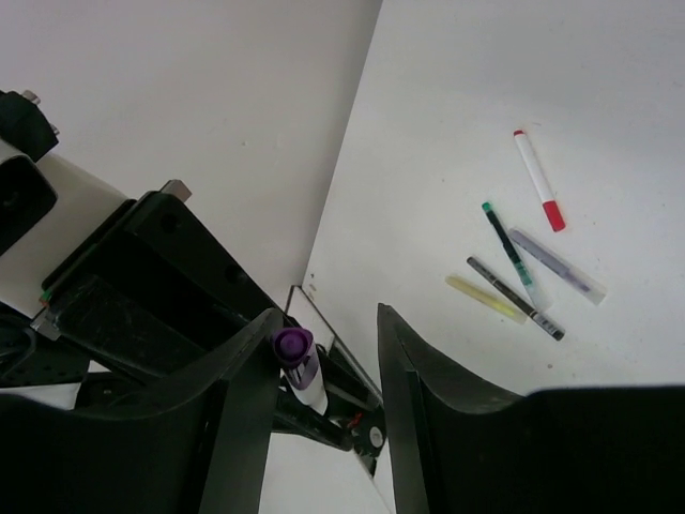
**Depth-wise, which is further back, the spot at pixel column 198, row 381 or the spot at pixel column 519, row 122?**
The spot at pixel column 519, row 122

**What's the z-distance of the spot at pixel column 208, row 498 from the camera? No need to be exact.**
7 centimetres

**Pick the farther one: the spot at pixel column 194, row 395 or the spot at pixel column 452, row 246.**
The spot at pixel column 452, row 246

